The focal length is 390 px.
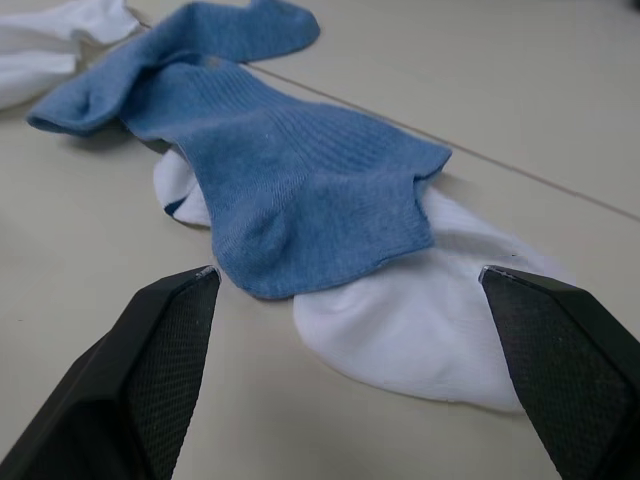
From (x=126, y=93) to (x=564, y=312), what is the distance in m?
0.21

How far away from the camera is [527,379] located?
82 mm

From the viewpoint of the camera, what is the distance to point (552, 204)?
16.9 cm

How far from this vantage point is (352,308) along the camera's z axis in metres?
0.14

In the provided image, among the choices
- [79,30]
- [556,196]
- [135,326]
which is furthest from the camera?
[79,30]

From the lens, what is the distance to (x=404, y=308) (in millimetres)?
135

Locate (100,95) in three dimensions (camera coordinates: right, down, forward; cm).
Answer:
(-11.4, -7.4, 20.1)

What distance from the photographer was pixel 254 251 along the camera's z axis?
5.79 inches

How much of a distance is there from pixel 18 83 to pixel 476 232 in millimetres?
266

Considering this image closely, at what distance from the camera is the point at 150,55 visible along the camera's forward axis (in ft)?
0.71

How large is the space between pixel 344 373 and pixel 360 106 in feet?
0.49

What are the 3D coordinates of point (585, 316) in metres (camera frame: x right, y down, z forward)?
(0.047, 0.014, 0.069)

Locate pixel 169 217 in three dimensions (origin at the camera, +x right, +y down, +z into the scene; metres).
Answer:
(-0.068, -0.010, 0.177)

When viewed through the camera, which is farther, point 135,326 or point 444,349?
point 444,349

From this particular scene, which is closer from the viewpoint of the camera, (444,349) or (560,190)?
(444,349)

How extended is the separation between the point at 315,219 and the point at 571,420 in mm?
103

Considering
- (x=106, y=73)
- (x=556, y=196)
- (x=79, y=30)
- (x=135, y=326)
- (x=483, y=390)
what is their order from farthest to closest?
(x=79, y=30), (x=106, y=73), (x=556, y=196), (x=483, y=390), (x=135, y=326)

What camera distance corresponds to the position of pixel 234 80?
0.22 meters

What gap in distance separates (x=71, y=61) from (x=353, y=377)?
0.26 metres

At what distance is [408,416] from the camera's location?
120 millimetres

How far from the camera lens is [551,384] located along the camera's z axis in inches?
2.90

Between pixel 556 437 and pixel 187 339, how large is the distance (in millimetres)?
73

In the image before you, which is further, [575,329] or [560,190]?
[560,190]
